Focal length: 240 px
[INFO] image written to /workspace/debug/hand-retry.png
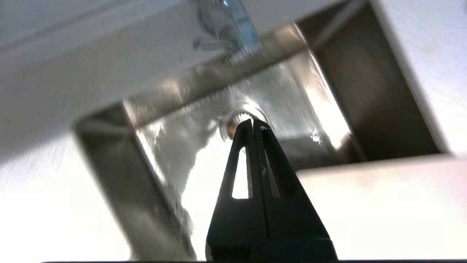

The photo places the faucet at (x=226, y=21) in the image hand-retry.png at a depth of 282 millimetres.
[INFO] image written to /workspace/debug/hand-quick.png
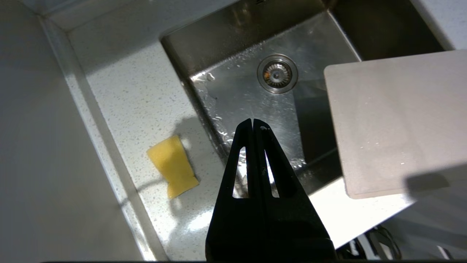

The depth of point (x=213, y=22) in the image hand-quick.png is 515 millimetres.
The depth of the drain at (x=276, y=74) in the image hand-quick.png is 677 millimetres.
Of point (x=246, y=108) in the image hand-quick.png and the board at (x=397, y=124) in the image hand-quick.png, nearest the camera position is the board at (x=397, y=124) in the image hand-quick.png.
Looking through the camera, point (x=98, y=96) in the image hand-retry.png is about 324 millimetres away.
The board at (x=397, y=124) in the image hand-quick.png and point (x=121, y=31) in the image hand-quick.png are 551 millimetres apart.
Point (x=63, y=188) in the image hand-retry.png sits 325 millimetres from the camera.
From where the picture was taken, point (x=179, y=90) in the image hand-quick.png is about 441 millimetres away.
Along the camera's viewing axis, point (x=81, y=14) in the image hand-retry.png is 316 millimetres out.
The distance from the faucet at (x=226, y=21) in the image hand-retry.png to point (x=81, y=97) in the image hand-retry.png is 219 millimetres.
